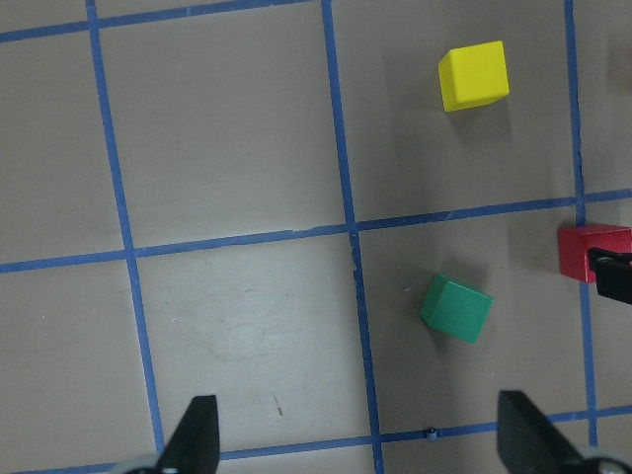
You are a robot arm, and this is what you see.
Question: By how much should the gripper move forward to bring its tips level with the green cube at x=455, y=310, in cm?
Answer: Around 28.9 centimeters to go.

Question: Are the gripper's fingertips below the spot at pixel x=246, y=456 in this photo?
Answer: No.

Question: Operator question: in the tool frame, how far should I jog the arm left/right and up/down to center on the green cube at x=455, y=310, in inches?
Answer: Move the gripper 4.8 inches right and 1.8 inches down.

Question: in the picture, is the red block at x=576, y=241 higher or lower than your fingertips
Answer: The red block at x=576, y=241 is higher in the picture.

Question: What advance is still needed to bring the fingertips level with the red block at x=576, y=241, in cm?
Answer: Around 29.5 centimeters forward.

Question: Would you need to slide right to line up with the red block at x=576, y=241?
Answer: yes

